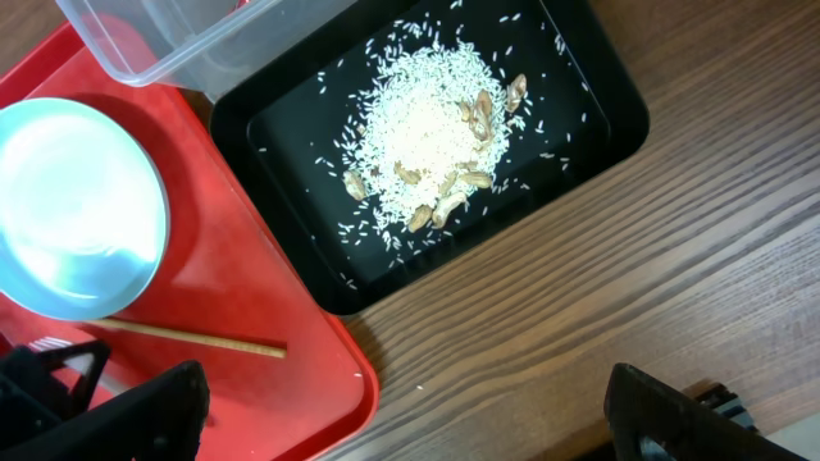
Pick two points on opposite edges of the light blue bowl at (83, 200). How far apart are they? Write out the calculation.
Actual size ≈ 18.0 cm
Edges: (84, 105), (84, 319)
Size in pixels = 319 - 105 = 214 px
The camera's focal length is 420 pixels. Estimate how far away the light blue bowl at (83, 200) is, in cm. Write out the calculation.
Distance from the camera = focal length * actual size / size in pixels = 420 * 18.0 / 214 = 35.3 cm
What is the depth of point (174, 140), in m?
0.345
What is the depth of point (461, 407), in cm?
36.0
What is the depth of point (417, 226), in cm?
33.5
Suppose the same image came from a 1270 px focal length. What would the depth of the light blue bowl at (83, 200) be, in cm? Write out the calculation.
Distance from the camera = focal length * actual size / size in pixels = 1270 * 18.0 / 214 = 106.8 cm
